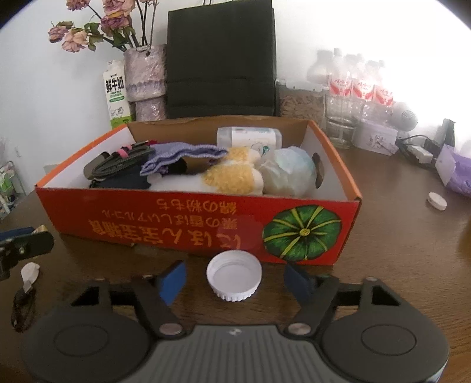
Question: Considering the gripper fingers open to 2.7 cm, is the small white cap at 234,272 too wide to fit between them? Write 1 for yes and 0 for no.
Answer: 1

Question: With the plush toy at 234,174 as the fixed target, is the small white cap at 234,272 moved down or up in the image?
Answer: up

